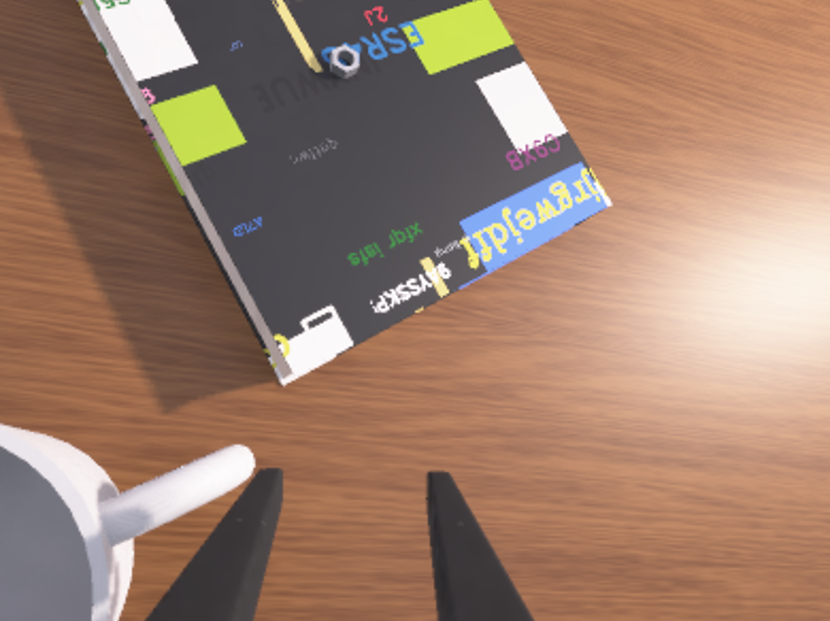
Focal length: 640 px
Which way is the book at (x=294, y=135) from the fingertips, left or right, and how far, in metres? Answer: Should be 0.025 m left.
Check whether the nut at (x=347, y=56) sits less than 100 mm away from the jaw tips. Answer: No.
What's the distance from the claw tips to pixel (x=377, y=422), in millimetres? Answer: It measures 95 mm.
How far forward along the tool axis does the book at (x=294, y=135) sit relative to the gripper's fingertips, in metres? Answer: Roughly 0.109 m.
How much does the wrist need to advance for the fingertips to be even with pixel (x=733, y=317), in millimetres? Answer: Estimated 159 mm.
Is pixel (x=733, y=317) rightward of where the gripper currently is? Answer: Yes.
